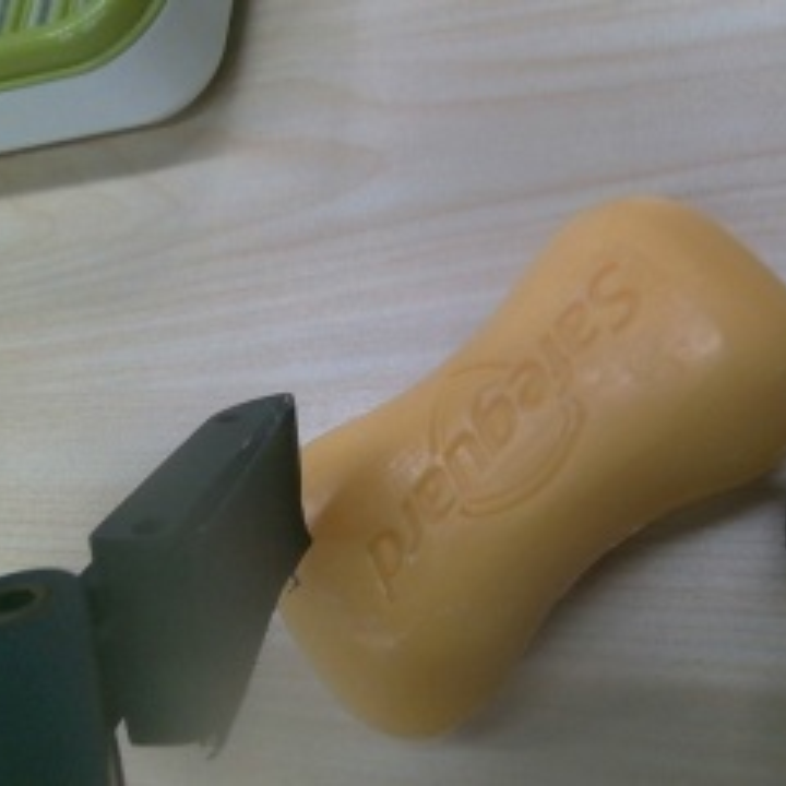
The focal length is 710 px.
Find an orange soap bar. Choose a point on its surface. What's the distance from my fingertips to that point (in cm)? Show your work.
Where the fingertips would meet: pixel (539, 434), depth: about 11.2 cm
Orange soap bar: pixel (614, 404), depth: about 10.1 cm
Ahead = object depth - fingertip depth = 10.1 - 11.2 = -1.1 cm
Right of the fingertips: about 1.0 cm
Down from the fingertips: about -0.5 cm
Straight-line distance = sqrt(ahead^2 + right^2 + down^2) = sqrt((-1.1)^2 + 1.0^2 + (-0.5)^2) = 1.6 cm
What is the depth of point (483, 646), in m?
0.10
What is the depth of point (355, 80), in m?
0.17
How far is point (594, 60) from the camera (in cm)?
14.9
